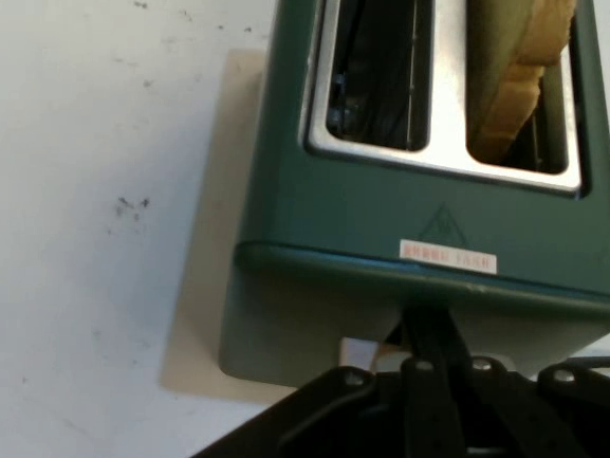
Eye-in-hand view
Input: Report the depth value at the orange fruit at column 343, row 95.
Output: no orange fruit visible
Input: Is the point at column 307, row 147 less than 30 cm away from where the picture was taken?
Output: yes
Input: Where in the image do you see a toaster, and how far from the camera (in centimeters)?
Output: column 428, row 224, 19.6 cm
